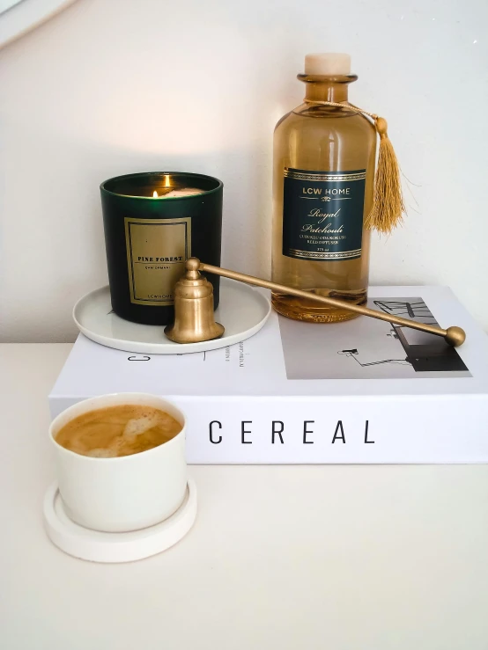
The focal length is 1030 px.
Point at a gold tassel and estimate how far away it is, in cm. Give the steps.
Position in the image: (382, 178)
Endpoints: (358, 106), (395, 226)
Apparent span = √((395 - 358)² + (226 - 106)²) = 126 px
Real span ≈ 9.0 cm
Distance from the camera = focal length × real span / apparent span = 1030 × 9.0 / 126 = 73.6 cm
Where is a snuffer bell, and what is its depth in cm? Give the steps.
Position in the image: (193, 308)
Endpoints: (193, 258), (194, 342)
Apparent span = √((194 - 193)² + (342 - 258)²) = 84 px
Real span ≈ 5.9 cm
Distance from the camera = focal length × real span / apparent span = 1030 × 5.9 / 84 = 72.3 cm
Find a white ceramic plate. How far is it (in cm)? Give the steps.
Position in the image: (152, 338)
Endpoints: (78, 327), (269, 315)
Apparent span = √((269 - 78)² + (327 - 315)²) = 191 px
Real span ≈ 13.9 cm
Distance from the camera = focal length × real span / apparent span = 1030 × 13.9 / 191 = 75.0 cm
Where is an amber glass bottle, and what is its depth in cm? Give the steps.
Position in the image: (322, 196)
Endpoints: (317, 320), (330, 54)
Apparent span = √((330 - 317)² + (320 - 54)²) = 266 px
Real span ≈ 19.3 cm
Distance from the camera = focal length × real span / apparent span = 1030 × 19.3 / 266 = 74.7 cm
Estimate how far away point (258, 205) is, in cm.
82.0
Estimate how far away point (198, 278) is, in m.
0.712
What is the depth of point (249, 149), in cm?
80.1
